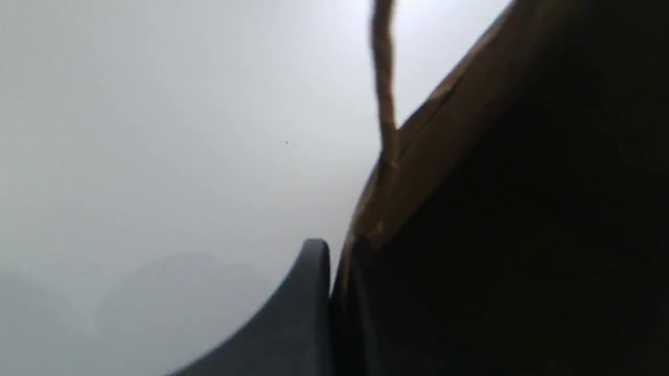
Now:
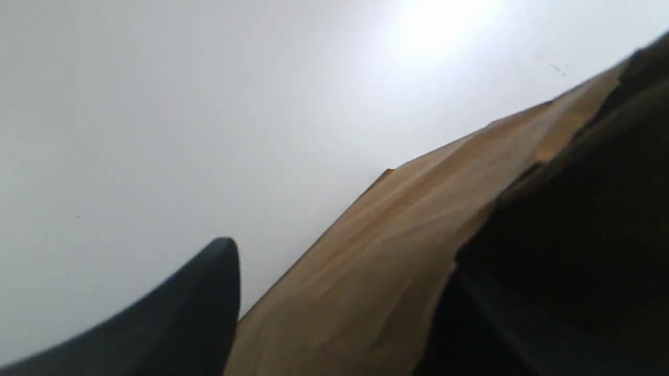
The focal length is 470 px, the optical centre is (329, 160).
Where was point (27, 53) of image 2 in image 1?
out of view
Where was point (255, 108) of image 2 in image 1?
[168, 22]
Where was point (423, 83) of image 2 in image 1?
out of view
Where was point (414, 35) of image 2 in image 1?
out of view
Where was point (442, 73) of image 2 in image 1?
out of view
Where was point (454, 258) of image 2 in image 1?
on the gripper
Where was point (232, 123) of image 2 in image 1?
[145, 40]
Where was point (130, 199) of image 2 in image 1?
[41, 128]
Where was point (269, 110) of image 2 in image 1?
[185, 22]
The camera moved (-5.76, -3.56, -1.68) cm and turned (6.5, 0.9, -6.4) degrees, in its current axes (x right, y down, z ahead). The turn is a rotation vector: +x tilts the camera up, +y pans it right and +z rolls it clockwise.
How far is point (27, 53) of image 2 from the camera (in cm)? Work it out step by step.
Match in image 1: out of view, so can't triangulate
Depth ≈ 34.8 cm
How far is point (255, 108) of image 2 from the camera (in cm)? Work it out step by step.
Match in image 1: (168, 22)
Lens distortion: small
Without the rotation = (168, 22) rotated by (-6.5, -0.9, 6.4) degrees = (178, 61)
Parallax in x = 178 - 255 = -77 px
Pixels from centre = 178 - 329 = -151 px
Depth = (focal length × move right - pixels from centre × move ahead) / parallax = (470 × (-5.76) - (-151) × (-1.68)) / (-77) = (-2707.2 - 253.68) / (-77) = -2960.88 / (-77) = 38.5 cm
